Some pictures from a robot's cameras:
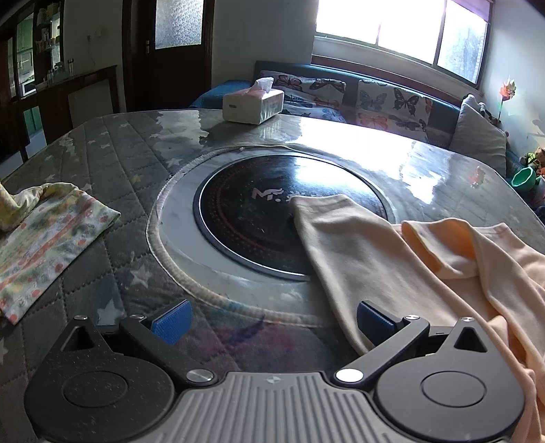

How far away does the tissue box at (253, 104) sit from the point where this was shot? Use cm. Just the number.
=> 45.5
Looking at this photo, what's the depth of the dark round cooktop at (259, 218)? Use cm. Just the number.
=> 26.4
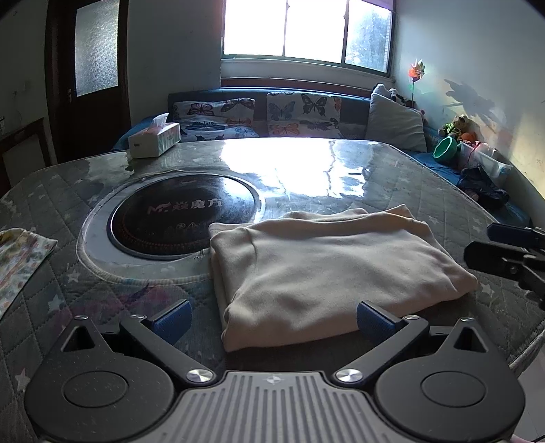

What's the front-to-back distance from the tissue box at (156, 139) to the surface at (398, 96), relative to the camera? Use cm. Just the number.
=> 157.5
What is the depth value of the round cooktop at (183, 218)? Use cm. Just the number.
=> 34.3
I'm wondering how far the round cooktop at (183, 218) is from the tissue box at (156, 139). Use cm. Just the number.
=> 28.9
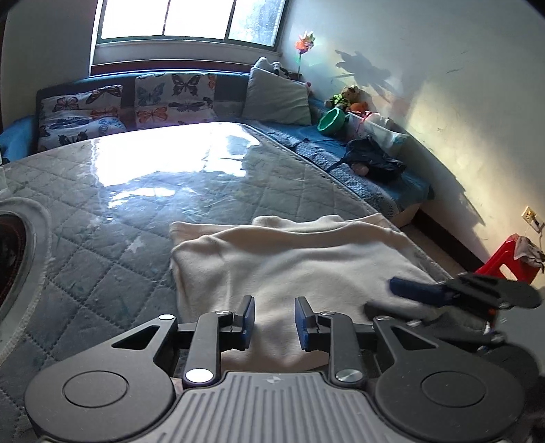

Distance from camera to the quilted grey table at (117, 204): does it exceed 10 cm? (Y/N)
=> Y
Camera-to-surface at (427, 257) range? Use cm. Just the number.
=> 32.6
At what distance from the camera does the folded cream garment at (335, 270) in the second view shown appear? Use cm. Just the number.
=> 23.3
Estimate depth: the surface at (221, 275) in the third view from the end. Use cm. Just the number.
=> 20.0
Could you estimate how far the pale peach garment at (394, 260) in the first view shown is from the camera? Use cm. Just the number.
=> 20.1
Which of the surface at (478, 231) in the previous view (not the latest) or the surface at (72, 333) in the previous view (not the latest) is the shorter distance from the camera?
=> surface at (72, 333) in the previous view (not the latest)
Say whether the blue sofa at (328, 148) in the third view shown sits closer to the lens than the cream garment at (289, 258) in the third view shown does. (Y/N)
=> N
